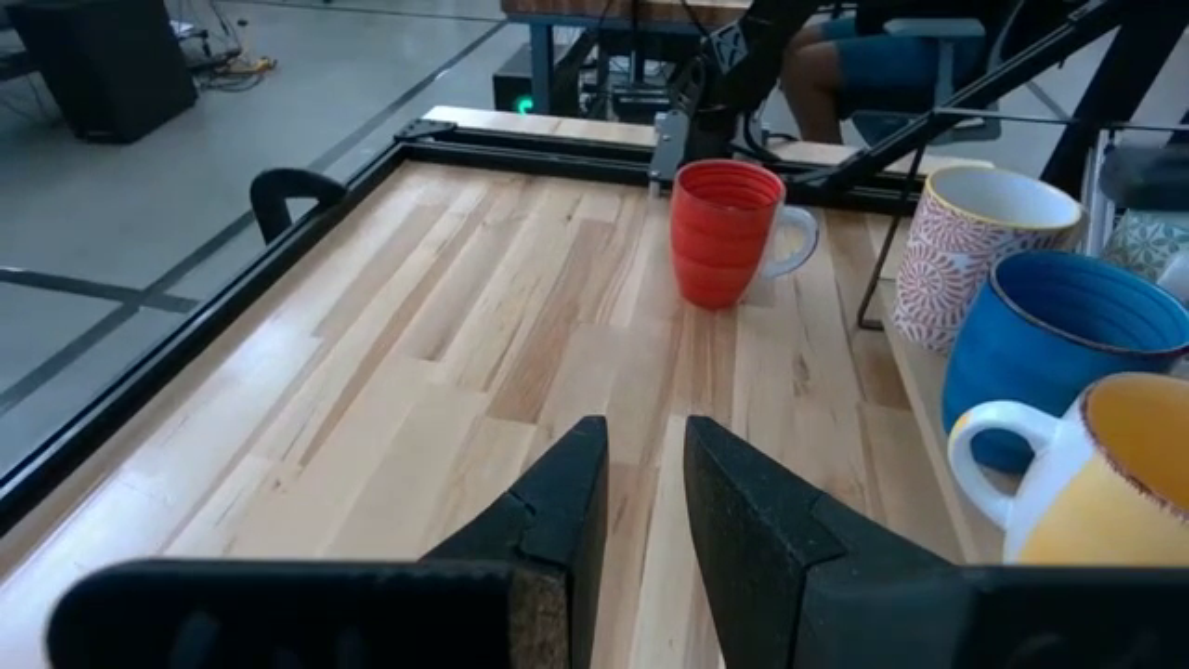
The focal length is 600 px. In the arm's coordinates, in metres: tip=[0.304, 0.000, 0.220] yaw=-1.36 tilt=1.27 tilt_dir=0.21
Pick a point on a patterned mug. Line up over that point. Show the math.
Patterned mug: pixel (1006, 197)
Spot straight below the gripper: below the picture
Error right in the picture ≈ 0.253 m
Error up in the picture ≈ 0.288 m
Picture right, in the arm's axes = (cos(yaw), sin(yaw)) = (cos(-1.36), sin(-1.36)) = (0.209, -0.978)
Picture up, in the arm's axes = (-sin(yaw), cos(yaw)) = (0.978, 0.209)
Move = error right × picture right + error up × picture up = 0.253 × (0.209, -0.978) + 0.288 × (0.978, 0.209) = (0.335, -0.187) m
New position = tip + move = (0.304, 0.000) + (0.335, -0.187) = (0.639, -0.187) m
Length of the move = √(0.335² + (-0.187)²) = 0.384 m
Lined up already (within 0.02 m)? 0.384 ≥ 0.02, so no
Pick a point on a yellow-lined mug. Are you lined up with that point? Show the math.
Yellow-lined mug: pixel (1097, 511)
Spot straight below the gripper: below the picture
Error right in the picture ≈ 0.175 m
Error up in the picture ≈ 0.062 m
Picture right, in the arm's axes = (cos(yaw), sin(yaw)) = (cos(-1.36), sin(-1.36)) = (0.209, -0.978)
Picture up, in the arm's axes = (-sin(yaw), cos(yaw)) = (0.978, 0.209)
Move = error right × picture right + error up × picture up = 0.175 × (0.209, -0.978) + 0.062 × (0.978, 0.209) = (0.097, -0.158) m
New position = tip + move = (0.304, 0.000) + (0.097, -0.158) = (0.401, -0.158) m
Length of the move = √(0.097² + (-0.158)²) = 0.185 m
Lined up (within 0.02 m)? 0.185 ≥ 0.02, so no
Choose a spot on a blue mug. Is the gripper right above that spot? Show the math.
Blue mug: pixel (1033, 341)
Spot straight below the gripper: below the picture
Error right in the picture ≈ 0.201 m
Error up in the picture ≈ 0.154 m
Picture right, in the arm's axes = (cos(yaw), sin(yaw)) = (cos(-1.36), sin(-1.36)) = (0.209, -0.978)
Picture up, in the arm's axes = (-sin(yaw), cos(yaw)) = (0.978, 0.209)
Move = error right × picture right + error up × picture up = 0.201 × (0.209, -0.978) + 0.154 × (0.978, 0.209) = (0.193, -0.164) m
New position = tip + move = (0.304, 0.000) + (0.193, -0.164) = (0.497, -0.164) m
Length of the move = √(0.193² + (-0.164)²) = 0.253 m
Lined up (within 0.02 m)? 0.253 ≥ 0.02, so no
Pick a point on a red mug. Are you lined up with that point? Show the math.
Red mug: pixel (712, 235)
Spot straight below the gripper: below the picture
Error right in the picture ≈ 0.077 m
Error up in the picture ≈ 0.339 m
Picture right, in the arm's axes = (cos(yaw), sin(yaw)) = (cos(-1.36), sin(-1.36)) = (0.209, -0.978)
Picture up, in the arm's axes = (-sin(yaw), cos(yaw)) = (0.978, 0.209)
Move = error right × picture right + error up × picture up = 0.077 × (0.209, -0.978) + 0.339 × (0.978, 0.209) = (0.348, -0.004) m
New position = tip + move = (0.304, 0.000) + (0.348, -0.004) = (0.652, -0.004) m
Length of the move = √(0.348² + (-0.004)²) = 0.348 m
Lined up (within 0.02 m)? 0.348 ≥ 0.02, so no
